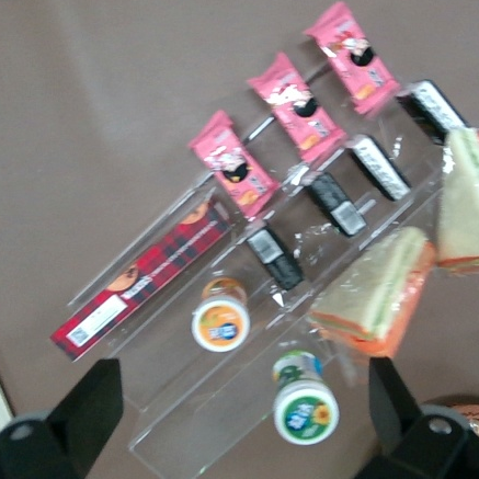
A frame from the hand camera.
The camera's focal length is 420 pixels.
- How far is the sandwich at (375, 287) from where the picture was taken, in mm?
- 371 mm.
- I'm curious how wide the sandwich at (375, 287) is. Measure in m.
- 0.078 m.
